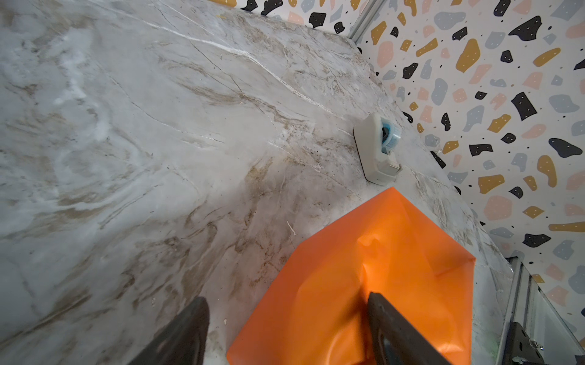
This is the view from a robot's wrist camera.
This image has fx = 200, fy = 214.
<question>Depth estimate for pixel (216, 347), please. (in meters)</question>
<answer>0.165 m.</answer>
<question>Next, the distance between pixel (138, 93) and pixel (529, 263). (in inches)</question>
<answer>33.2 in.</answer>
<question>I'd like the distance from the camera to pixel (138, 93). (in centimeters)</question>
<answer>22.6 cm.</answer>
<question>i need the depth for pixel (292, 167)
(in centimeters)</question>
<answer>28.5 cm.</answer>
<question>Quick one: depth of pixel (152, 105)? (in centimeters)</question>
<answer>22.7 cm.</answer>
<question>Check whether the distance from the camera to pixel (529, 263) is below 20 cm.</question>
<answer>No.</answer>
